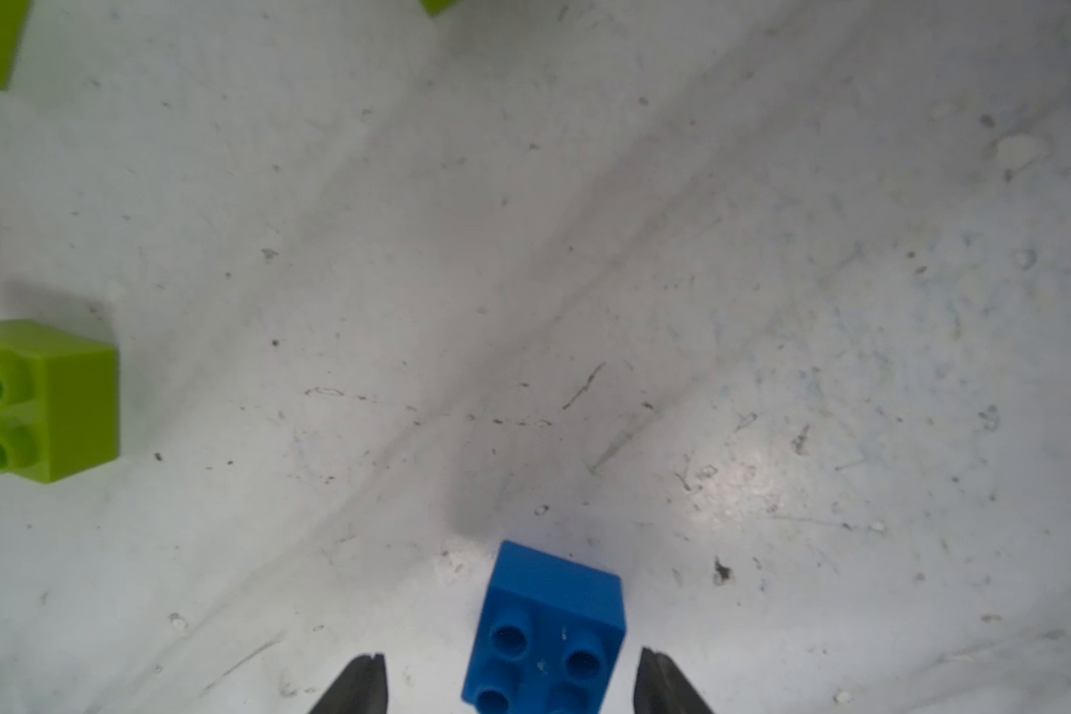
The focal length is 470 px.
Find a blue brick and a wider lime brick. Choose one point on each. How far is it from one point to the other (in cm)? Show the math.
Blue brick: pixel (550, 625), depth ~ 10.5 cm
Wider lime brick: pixel (22, 380), depth ~ 11.3 cm
Difference in the image plane ~ 13.7 cm
Depth difference = 11.3 - 10.5 = 0.8 cm
Straight-line distance = sqrt(difference in the image plane**2 + depth difference**2) = sqrt(13.7**2 + 0.8**2) = 13.7 cm
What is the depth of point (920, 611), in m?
0.11
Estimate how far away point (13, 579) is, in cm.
15.6
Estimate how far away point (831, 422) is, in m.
0.10
